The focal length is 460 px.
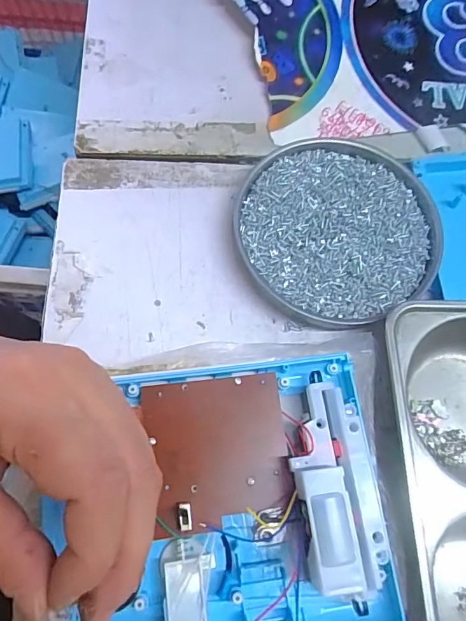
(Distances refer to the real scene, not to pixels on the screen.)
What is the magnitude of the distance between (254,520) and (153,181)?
0.777ft

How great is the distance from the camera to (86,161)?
33.7 centimetres

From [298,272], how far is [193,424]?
12.7cm

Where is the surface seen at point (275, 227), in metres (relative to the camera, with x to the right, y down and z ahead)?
(0.029, -0.057, 0.317)

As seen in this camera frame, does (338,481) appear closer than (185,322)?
Yes

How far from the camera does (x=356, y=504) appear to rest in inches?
8.78

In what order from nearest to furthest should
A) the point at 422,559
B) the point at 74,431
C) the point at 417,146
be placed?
the point at 74,431 → the point at 422,559 → the point at 417,146

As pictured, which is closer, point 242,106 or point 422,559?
point 422,559

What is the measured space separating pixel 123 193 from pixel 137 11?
0.176 metres

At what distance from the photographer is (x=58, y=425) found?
5.56 inches

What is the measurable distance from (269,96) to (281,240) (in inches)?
4.98

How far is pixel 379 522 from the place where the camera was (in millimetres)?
217

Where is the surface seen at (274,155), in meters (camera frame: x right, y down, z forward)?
(0.029, -0.108, 0.322)

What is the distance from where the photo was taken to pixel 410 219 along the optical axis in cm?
32.0

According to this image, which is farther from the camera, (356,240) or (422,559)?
(356,240)

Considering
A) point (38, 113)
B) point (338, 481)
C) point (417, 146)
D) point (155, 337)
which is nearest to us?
point (338, 481)

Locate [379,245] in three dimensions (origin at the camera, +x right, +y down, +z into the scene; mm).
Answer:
(101, -45, 317)

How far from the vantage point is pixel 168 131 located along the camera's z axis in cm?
34.6

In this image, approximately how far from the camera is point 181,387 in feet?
0.807

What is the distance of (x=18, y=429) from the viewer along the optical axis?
0.139 meters

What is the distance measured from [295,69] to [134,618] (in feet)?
1.225

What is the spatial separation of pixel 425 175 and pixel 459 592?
27.2 centimetres

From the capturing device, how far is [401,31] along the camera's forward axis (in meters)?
0.377
